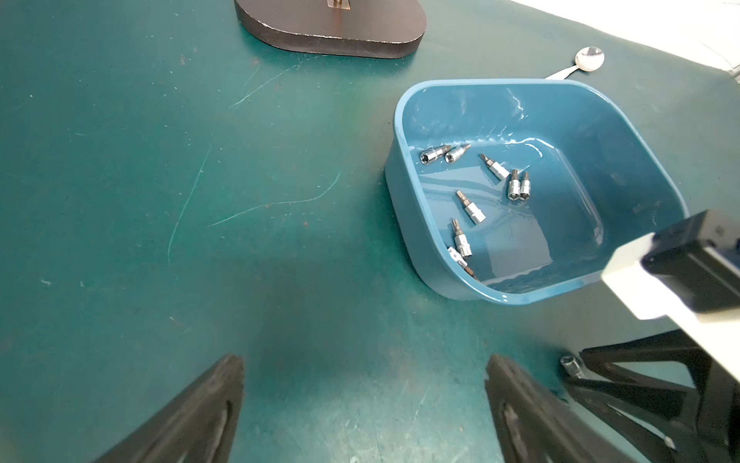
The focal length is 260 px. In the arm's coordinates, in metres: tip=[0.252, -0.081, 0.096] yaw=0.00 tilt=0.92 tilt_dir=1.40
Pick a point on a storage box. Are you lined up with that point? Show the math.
Storage box: pixel (400, 119)
Going straight down, the gripper lands at: (337, 364)
Error right in the image ≈ 0.029 m
Error up in the image ≈ 0.143 m
Image right, in the arm's axes = (cos(yaw), sin(yaw)) = (cos(0.00), sin(0.00)) = (1.000, 0.000)
Image up, in the arm's axes = (-sin(yaw), cos(yaw)) = (0.000, 1.000)
Move = error right * image right + error up * image up = 0.029 * (1.000, 0.000) + 0.143 * (0.000, 1.000) = (0.029, 0.143) m
Target = tip + move = (0.252, -0.081) + (0.029, 0.143) = (0.281, 0.062) m
Length of the move = sqrt(0.029^2 + 0.143^2) = 0.146 m
Lined up (within 0.02 m)? 0.146 >= 0.02, so no
